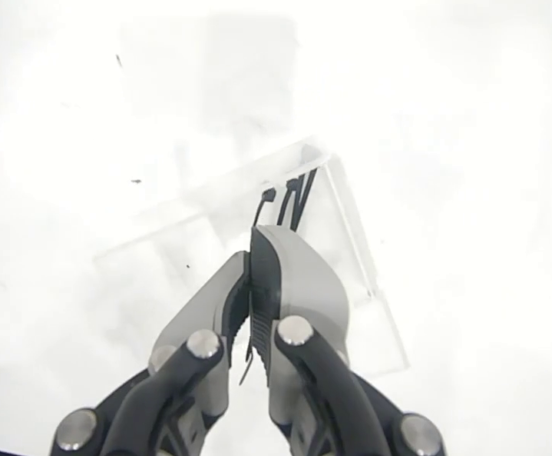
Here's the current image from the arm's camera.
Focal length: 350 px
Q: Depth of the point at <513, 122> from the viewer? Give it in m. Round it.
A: 0.14 m.
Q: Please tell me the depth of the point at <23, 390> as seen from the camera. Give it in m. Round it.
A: 0.20 m.
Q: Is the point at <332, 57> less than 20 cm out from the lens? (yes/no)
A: Yes.
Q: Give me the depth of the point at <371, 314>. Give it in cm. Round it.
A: 18 cm.
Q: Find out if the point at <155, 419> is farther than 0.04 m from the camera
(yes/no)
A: Yes.
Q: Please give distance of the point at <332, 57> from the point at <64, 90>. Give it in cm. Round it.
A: 11 cm.
